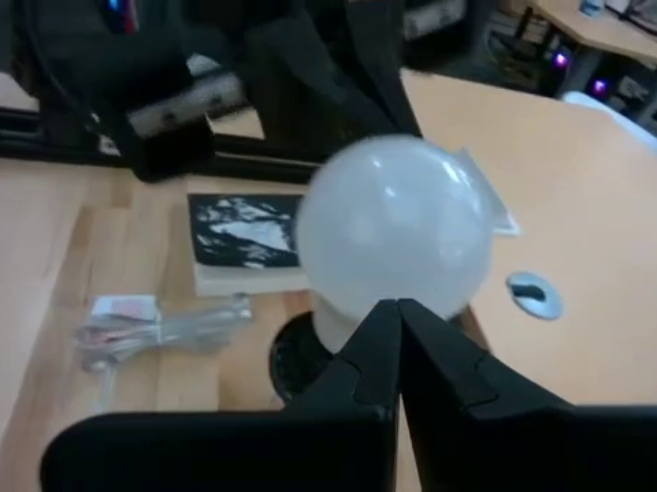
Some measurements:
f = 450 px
Prompt: Farther one, the surface at (55, 245) or the surface at (117, 463)?
Response: The surface at (55, 245)

Prompt: How far away from the viewer does the surface at (314, 81) sit in cm?
Response: 17.3 centimeters

Prompt: Along the viewing direction, how far away is the surface at (560, 112) in cm?
Response: 106.6 centimeters

Prompt: I'd like to know which is nearer the camera: the surface at (266, 84) or the surface at (556, 86).
Response: The surface at (266, 84)

